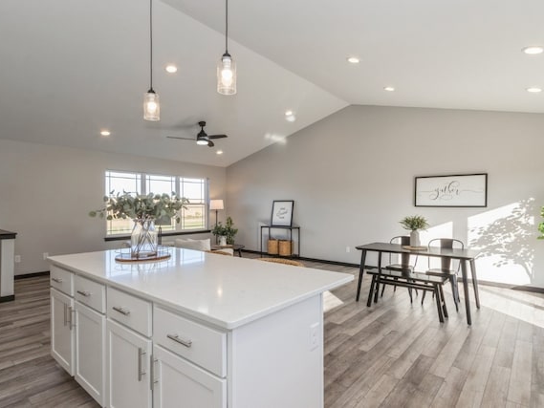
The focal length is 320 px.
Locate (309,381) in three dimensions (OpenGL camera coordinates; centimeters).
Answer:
(19, -88, -158)

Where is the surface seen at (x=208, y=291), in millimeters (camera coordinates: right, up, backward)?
(-294, -413, -1511)

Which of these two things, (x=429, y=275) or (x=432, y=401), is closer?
(x=432, y=401)

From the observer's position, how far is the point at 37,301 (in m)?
4.31

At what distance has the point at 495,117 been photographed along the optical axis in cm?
477

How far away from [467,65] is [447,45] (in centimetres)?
52

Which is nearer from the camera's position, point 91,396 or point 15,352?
point 91,396

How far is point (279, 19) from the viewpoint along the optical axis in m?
2.99

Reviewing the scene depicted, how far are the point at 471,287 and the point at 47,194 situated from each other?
7.31 meters

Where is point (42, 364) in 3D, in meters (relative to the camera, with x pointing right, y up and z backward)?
(-1.84, -1.29, -2.64)

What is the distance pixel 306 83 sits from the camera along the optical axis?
5193 millimetres

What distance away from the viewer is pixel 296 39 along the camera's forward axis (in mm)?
3367

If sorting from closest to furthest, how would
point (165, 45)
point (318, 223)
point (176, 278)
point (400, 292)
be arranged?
point (176, 278) → point (165, 45) → point (400, 292) → point (318, 223)

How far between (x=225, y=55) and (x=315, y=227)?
17.5ft

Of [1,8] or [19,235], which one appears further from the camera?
[19,235]

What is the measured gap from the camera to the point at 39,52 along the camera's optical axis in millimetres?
3466

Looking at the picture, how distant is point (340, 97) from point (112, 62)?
363 cm

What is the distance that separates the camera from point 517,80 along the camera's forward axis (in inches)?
126

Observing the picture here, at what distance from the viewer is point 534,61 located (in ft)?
8.73

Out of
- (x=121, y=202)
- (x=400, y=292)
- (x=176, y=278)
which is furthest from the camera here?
(x=400, y=292)

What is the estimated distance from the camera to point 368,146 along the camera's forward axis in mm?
6170

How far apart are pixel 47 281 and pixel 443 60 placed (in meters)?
6.40

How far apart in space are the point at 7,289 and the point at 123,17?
373cm
